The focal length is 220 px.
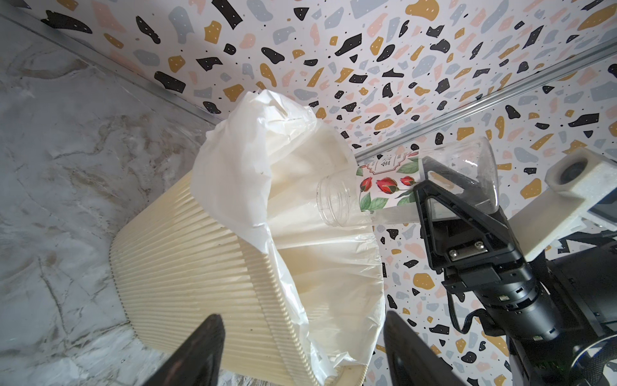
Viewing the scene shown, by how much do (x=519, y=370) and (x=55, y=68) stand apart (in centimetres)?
69.3

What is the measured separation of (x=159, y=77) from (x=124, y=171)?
20.2cm

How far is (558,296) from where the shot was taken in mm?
202

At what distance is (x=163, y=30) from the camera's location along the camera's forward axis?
34.5 centimetres

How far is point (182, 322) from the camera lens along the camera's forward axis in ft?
0.72

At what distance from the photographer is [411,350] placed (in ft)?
0.23

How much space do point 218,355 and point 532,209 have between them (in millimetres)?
251

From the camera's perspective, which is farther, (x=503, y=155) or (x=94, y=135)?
(x=503, y=155)

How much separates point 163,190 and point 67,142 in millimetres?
131

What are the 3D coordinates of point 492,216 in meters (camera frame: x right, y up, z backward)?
(0.155, -0.012, -0.178)

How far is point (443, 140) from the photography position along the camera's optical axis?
767mm

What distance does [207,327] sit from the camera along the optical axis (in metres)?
0.08

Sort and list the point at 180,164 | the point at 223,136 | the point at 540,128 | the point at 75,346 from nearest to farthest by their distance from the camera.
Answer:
1. the point at 223,136
2. the point at 75,346
3. the point at 180,164
4. the point at 540,128

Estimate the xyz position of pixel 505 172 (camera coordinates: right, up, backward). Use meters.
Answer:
(0.628, 0.084, -0.678)

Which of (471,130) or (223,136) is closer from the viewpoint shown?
(223,136)

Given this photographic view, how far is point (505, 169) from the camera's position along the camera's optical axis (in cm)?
67.7

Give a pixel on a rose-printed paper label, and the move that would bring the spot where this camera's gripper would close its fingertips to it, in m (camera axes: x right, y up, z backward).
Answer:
[383, 184], offset (0.069, 0.064, -0.095)

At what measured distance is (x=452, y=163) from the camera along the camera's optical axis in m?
0.18
